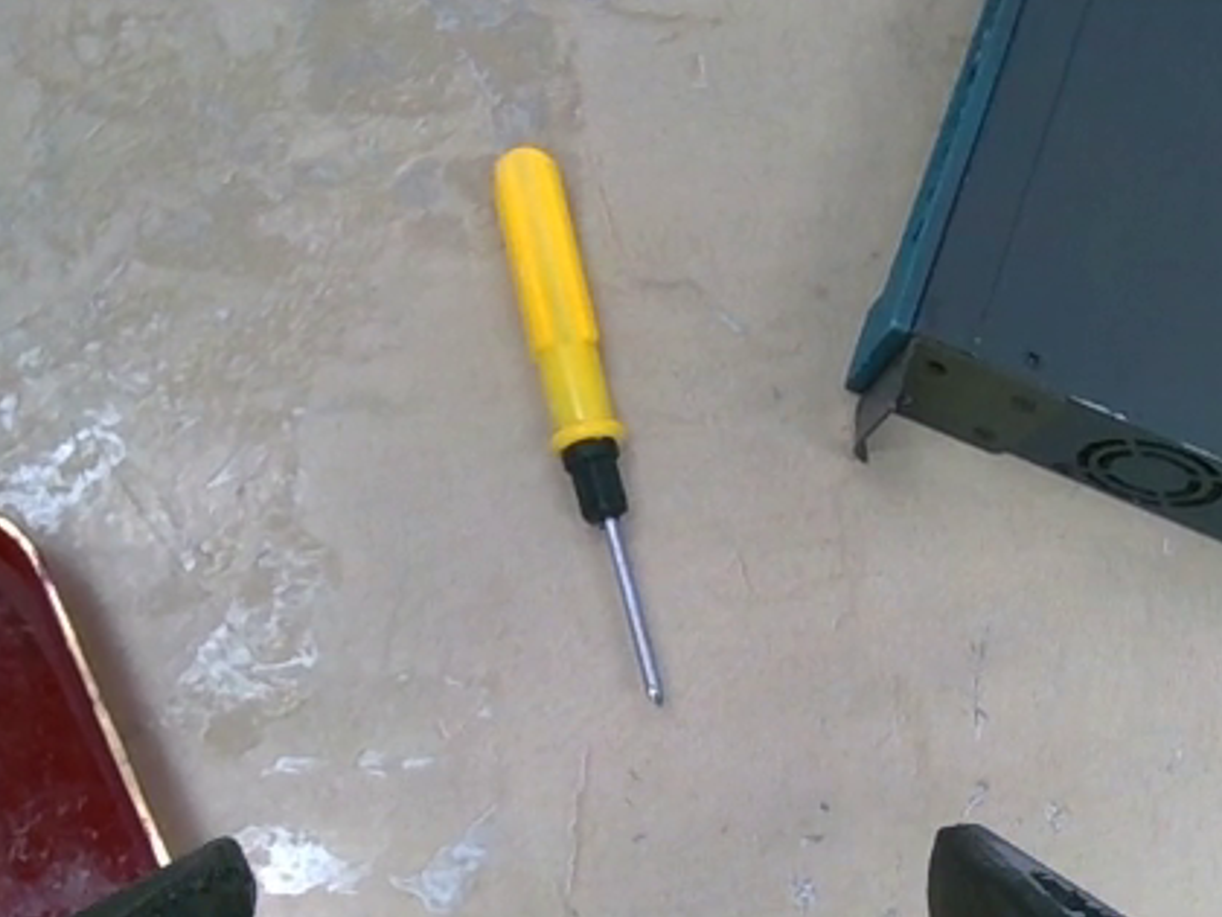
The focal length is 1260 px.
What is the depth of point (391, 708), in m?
0.31
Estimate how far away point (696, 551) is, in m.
0.33
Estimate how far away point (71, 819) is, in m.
0.29
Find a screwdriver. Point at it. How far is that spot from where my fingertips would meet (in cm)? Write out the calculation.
Where the fingertips would meet: at (598, 855), depth ≈ 14.8 cm
Screwdriver: at (539, 231), depth ≈ 31.6 cm
Ahead = object depth - fingertip depth = 31.6 - 14.8 = 16.8 cm
Right of the fingertips ≈ -2.4 cm
Down from the fingertips ≈ -12.9 cm
Straight-line distance = √(ahead² + right² + down²) = √(16.8² + (-2.4)² + (-12.9)²) = 21.3 cm
